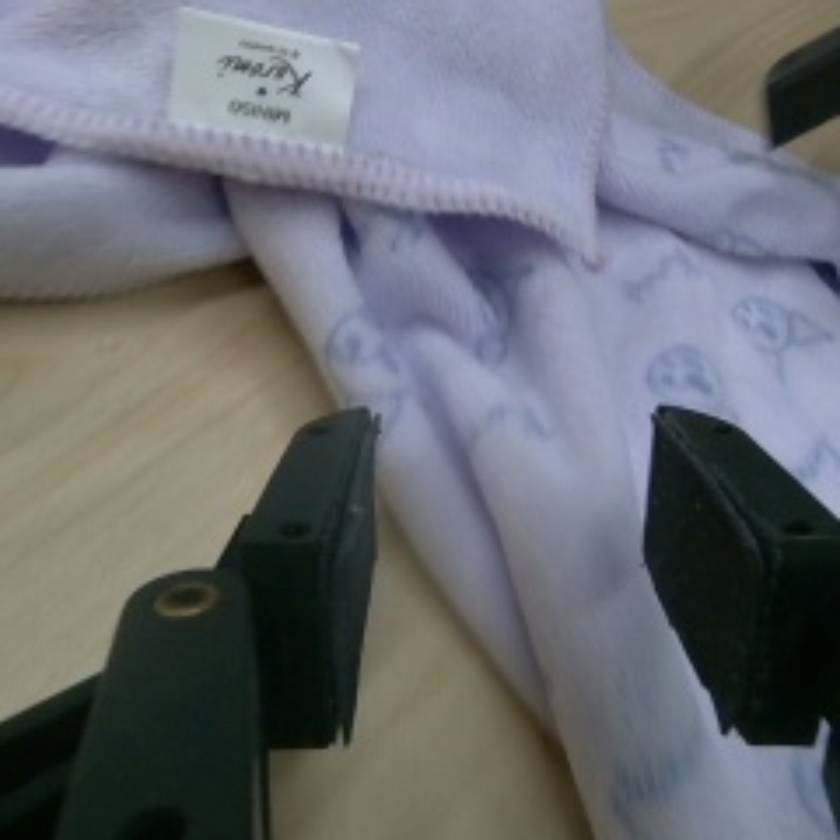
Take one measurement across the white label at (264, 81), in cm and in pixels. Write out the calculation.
Physical size ~ 3.4 cm
Edges: (171, 64), (350, 97)
Size in the image = sqrt((350 - 171)**2 + (97 - 64)**2) = 182 px
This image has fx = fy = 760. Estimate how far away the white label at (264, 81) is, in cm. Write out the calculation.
Distance = focal length * physical size / size in the image = 760 * 3.4 / 182 = 14.2 cm
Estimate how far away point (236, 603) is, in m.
0.067
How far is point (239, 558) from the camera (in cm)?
7.3
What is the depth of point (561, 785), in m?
0.124
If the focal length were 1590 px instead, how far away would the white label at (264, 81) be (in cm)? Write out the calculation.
Distance = focal length * physical size / size in the image = 1590 * 3.4 / 182 = 29.7 cm
